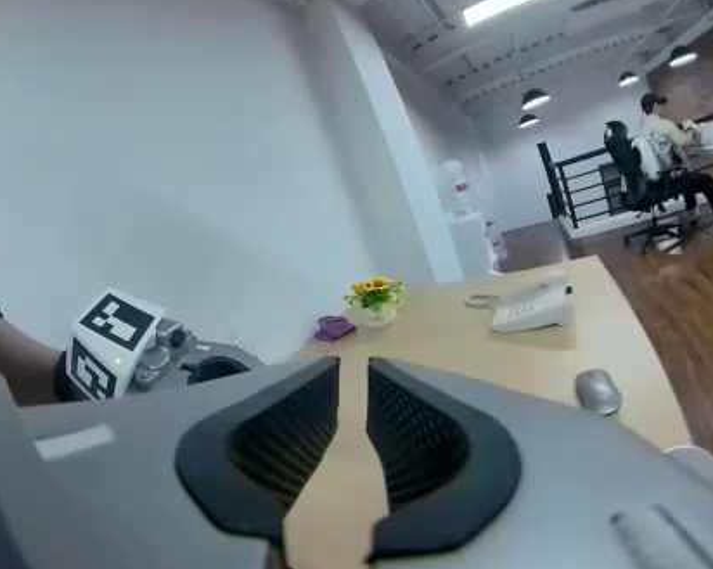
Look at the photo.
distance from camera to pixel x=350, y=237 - 130.8 centimeters
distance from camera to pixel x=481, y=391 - 8.1 centimeters
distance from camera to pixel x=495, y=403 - 7.3 centimeters
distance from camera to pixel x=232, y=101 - 81.7 centimeters
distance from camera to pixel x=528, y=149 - 404.6 centimeters
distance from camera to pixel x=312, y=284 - 108.0 centimeters
